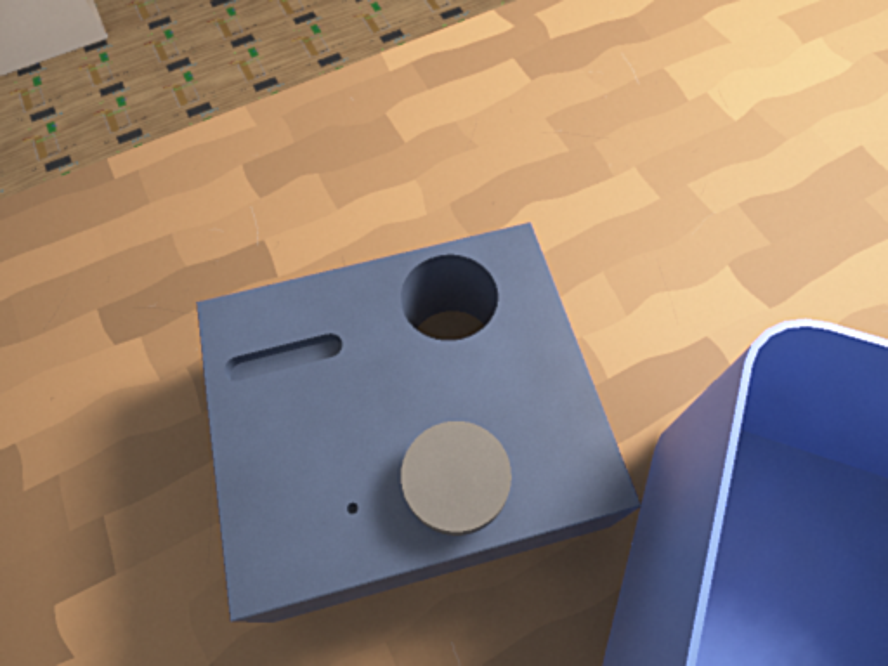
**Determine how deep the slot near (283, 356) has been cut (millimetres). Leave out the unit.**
7

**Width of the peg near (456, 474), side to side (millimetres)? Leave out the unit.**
38

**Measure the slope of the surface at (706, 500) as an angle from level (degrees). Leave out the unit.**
90

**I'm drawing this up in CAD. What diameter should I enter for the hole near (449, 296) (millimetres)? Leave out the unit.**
40

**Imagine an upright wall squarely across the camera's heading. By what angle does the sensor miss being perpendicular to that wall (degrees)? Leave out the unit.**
25

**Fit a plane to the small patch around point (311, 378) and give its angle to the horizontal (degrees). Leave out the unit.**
0

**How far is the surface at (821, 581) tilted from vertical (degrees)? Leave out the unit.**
90

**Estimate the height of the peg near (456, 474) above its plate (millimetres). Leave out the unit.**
11

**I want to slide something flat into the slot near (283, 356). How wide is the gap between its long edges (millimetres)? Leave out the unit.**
11

